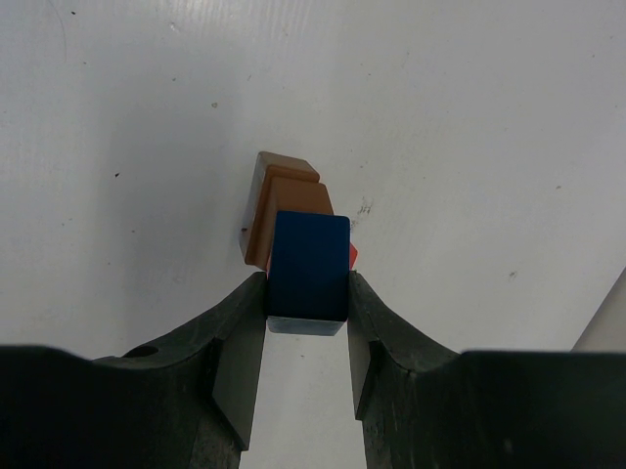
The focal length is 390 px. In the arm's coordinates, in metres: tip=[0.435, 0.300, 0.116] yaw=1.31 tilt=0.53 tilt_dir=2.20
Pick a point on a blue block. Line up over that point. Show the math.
Blue block: at (309, 268)
Spot straight below the gripper: (306, 280)
Offset right in the image ~ 0.000 m
Offset up in the image ~ 0.009 m
Image right, in the arm's axes = (cos(yaw), sin(yaw)) = (cos(1.31), sin(1.31)) = (0.258, 0.966)
Image up, in the arm's axes = (-sin(yaw), cos(yaw)) = (-0.966, 0.258)
Move = offset right * image right + offset up * image up = 0.000 * (0.258, 0.966) + 0.009 * (-0.966, 0.258) = (-0.009, 0.002) m
New position = tip + move = (0.435, 0.300) + (-0.009, 0.002) = (0.426, 0.302) m
Length of the move = sqrt((-0.009)**2 + 0.002**2) = 0.009 m
Already lined up (within 0.02 m)? 0.009 < 0.02, so yes
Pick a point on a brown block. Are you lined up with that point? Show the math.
Brown block: at (290, 194)
Spot straight below the gripper: (306, 280)
Offset right in the image ~ 0.009 m, after correcting for the viewing angle (in raw pixels, the point is left of the landing spot)
Offset up in the image ~ 0.015 m
Image right, in the arm's axes = (cos(yaw), sin(yaw)) = (cos(1.31), sin(1.31)) = (0.258, 0.966)
Image up, in the arm's axes = (-sin(yaw), cos(yaw)) = (-0.966, 0.258)
Move = offset right * image right + offset up * image up = 0.009 * (0.258, 0.966) + 0.015 * (-0.966, 0.258) = (-0.012, 0.013) m
New position = tip + move = (0.435, 0.300) + (-0.012, 0.013) = (0.423, 0.313) m
Length of the move = sqrt((-0.012)**2 + 0.013**2) = 0.018 m
Lined up (within 0.02 m)? 0.018 < 0.02, so yes
